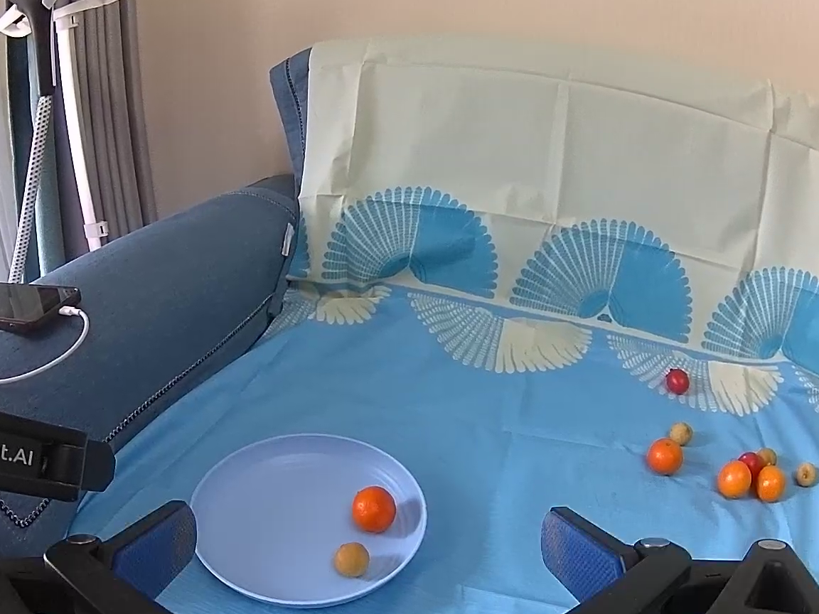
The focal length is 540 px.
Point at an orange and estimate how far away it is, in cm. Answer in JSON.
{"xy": [373, 508], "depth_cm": 41.7}
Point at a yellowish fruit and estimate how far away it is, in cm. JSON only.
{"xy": [349, 559], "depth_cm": 37.9}
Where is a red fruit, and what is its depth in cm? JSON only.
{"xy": [677, 379], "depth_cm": 58.4}
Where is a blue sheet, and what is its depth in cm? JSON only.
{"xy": [495, 447], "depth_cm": 52.5}
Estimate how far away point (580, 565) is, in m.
0.108
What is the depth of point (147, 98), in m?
0.984
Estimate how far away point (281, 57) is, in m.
0.849
